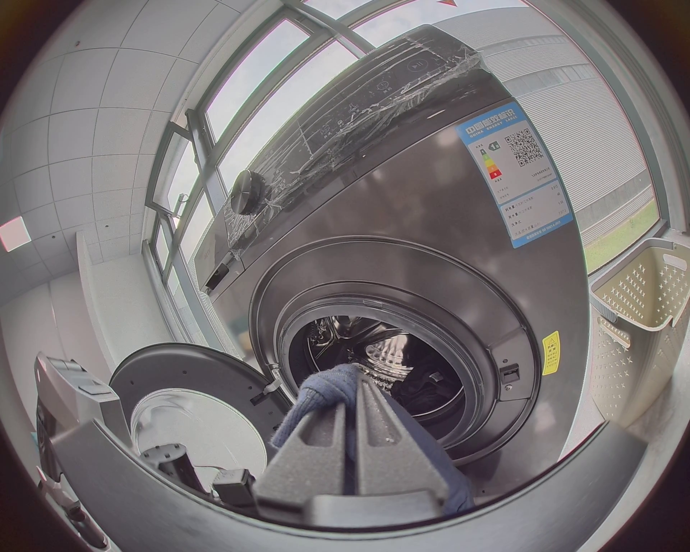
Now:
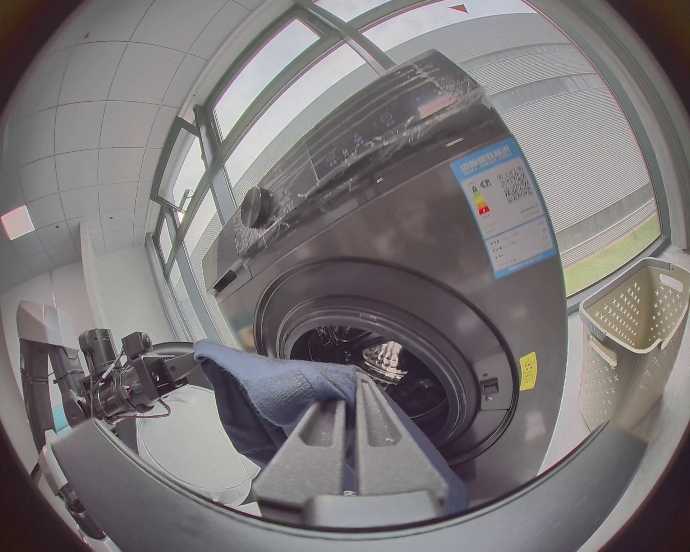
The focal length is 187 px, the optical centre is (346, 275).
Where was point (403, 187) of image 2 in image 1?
[405, 153]
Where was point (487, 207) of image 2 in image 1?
[498, 171]
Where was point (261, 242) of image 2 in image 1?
[253, 229]
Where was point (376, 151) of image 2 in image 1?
[374, 117]
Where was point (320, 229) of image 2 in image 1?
[315, 207]
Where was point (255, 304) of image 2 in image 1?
[249, 299]
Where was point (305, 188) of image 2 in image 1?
[298, 165]
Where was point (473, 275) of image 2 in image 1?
[488, 246]
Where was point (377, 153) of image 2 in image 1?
[375, 119]
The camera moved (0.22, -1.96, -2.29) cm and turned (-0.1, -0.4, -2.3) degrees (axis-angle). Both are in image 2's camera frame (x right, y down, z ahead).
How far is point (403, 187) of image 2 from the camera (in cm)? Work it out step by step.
Match in image 1: (405, 153)
Lens distortion: too large to triangulate
Depth: about 16.0 cm
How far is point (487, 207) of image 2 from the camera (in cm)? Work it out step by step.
Match in image 1: (498, 171)
Lens distortion: too large to triangulate
Depth: about 13.3 cm
